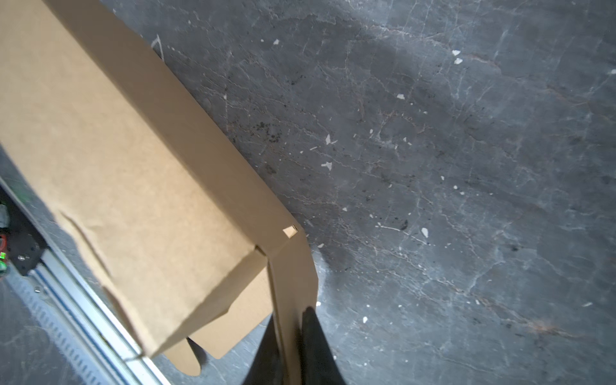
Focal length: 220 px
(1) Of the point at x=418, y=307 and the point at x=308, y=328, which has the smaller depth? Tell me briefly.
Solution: The point at x=308, y=328.
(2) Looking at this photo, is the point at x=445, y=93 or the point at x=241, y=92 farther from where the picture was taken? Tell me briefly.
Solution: Looks like the point at x=241, y=92.
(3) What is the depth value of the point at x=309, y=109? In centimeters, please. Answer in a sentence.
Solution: The camera is 22.4 cm from the point at x=309, y=109.
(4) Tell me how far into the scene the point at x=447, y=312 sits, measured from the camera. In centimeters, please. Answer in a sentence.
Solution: It's about 20.9 cm away.
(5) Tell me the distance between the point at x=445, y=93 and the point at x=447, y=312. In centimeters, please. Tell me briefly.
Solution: Just about 19.3 cm.
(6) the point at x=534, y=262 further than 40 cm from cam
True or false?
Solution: false
